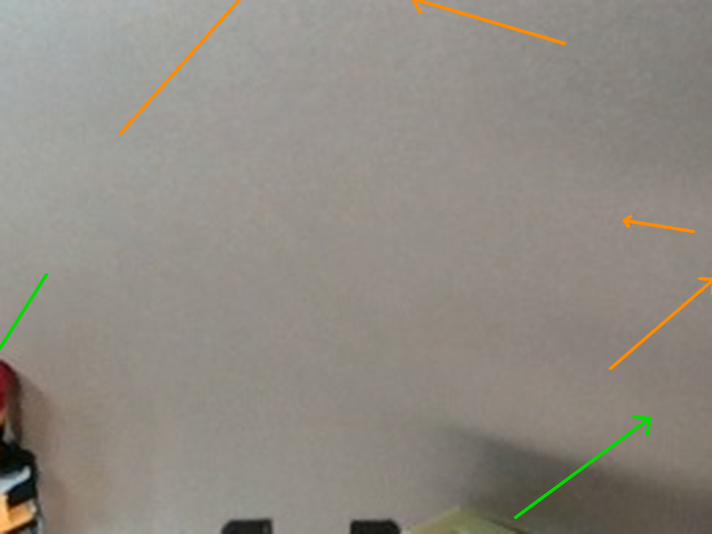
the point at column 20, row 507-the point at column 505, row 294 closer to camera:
the point at column 505, row 294
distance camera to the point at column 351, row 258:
218 mm
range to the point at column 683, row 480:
167 mm
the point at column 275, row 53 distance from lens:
223 mm
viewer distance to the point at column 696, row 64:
148 mm
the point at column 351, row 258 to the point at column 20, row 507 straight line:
225 mm
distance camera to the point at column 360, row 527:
159 mm
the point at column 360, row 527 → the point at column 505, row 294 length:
51 mm
